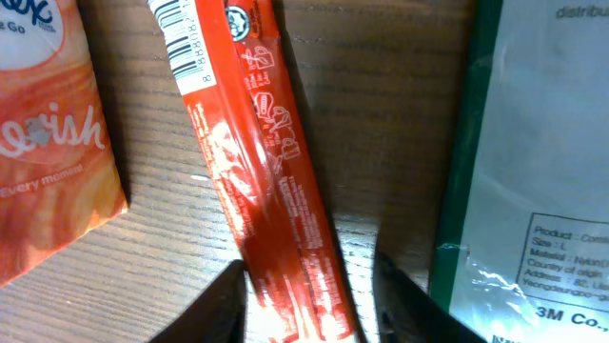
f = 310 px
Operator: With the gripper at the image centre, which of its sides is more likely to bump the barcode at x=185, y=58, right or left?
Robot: Left
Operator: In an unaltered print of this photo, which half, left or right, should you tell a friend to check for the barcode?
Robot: Left
